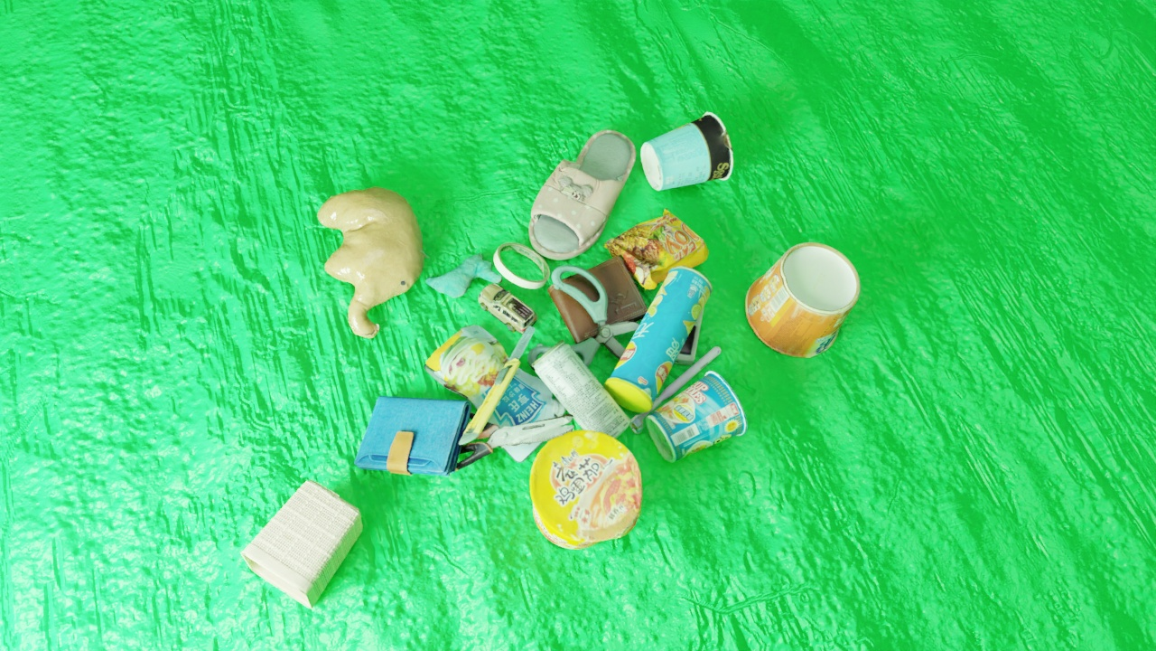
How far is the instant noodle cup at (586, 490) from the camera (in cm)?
103.0
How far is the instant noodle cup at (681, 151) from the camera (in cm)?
132.1
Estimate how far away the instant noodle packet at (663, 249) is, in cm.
125.5
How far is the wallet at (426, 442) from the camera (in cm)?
105.1
